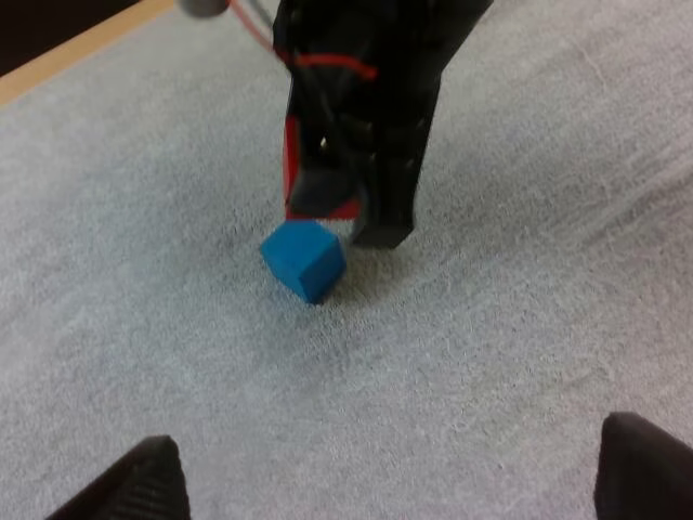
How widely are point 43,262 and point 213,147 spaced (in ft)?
0.53

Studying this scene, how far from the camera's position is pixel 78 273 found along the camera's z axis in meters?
0.51

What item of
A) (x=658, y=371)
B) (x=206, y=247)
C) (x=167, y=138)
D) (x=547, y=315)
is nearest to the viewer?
(x=658, y=371)

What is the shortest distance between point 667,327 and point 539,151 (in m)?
0.16

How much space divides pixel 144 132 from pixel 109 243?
4.45 inches

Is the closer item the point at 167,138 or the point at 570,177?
the point at 570,177

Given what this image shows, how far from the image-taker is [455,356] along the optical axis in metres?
0.43

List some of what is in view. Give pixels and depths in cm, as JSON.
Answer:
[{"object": "blue cube", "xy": [304, 259], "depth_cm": 43.8}]

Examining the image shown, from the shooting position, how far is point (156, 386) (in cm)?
45.0

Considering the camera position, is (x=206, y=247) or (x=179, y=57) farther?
(x=179, y=57)

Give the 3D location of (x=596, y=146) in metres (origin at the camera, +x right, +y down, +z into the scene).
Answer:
(0.177, -0.094, 0.499)

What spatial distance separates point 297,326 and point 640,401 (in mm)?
224

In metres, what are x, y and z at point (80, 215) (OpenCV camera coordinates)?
(-0.226, -0.046, 0.537)

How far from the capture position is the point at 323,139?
277 millimetres

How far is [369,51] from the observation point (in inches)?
9.32

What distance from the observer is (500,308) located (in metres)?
0.44

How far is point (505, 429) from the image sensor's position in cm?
40.3

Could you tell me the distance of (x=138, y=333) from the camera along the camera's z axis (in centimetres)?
47.3
